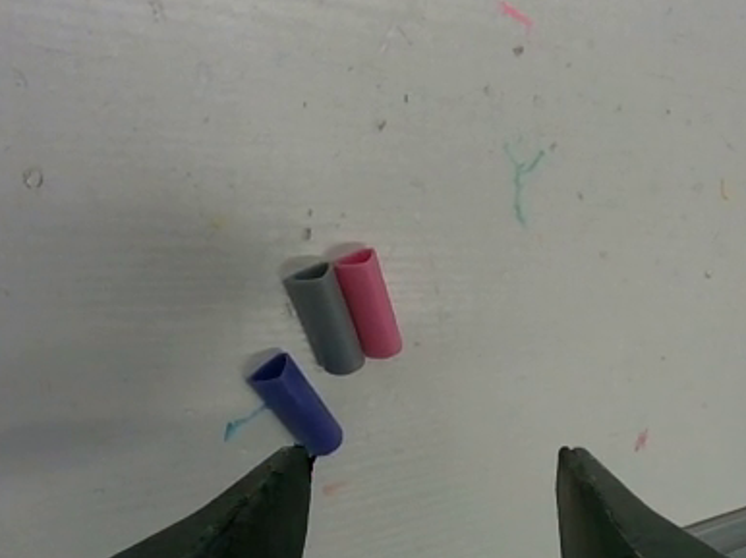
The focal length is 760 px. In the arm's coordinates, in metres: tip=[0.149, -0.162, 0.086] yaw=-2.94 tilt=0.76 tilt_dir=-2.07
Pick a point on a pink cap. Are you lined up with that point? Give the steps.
Pink cap: pixel (360, 275)
Going straight down, the gripper lands at: (310, 360)
Gap right in the image ≈ 0.014 m
Gap up in the image ≈ 0.024 m
Image right, in the arm's axes = (cos(yaw), sin(yaw)) = (cos(-2.94), sin(-2.94)) = (-0.980, -0.200)
Image up, in the arm's axes = (-sin(yaw), cos(yaw)) = (0.200, -0.980)
Move = gap right * image right + gap up * image up = 0.014 * (-0.980, -0.200) + 0.024 * (0.200, -0.980) = (-0.009, -0.026) m
Goal = tip + move = (0.149, -0.162) + (-0.009, -0.026) = (0.140, -0.188) m
Length of the move = sqrt((-0.009)^2 + (-0.026)^2) = 0.028 m
Lined up (within 0.02 m)? 0.028 >= 0.02, so no
